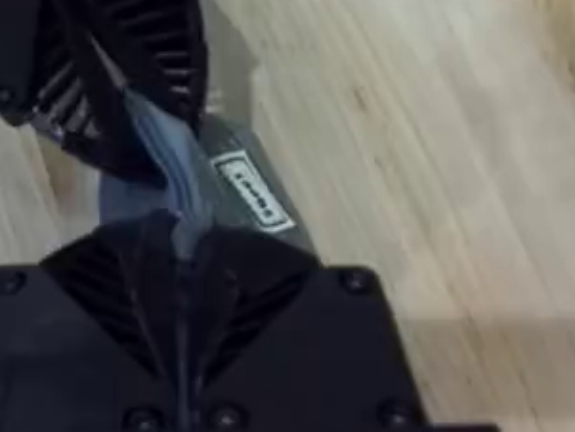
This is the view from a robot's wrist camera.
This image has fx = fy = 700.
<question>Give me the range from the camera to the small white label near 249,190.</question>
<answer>Approx. 25.7 cm.</answer>
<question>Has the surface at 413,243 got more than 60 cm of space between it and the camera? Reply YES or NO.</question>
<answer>NO.</answer>
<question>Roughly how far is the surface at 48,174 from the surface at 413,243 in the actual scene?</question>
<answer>Approx. 16.6 cm.</answer>
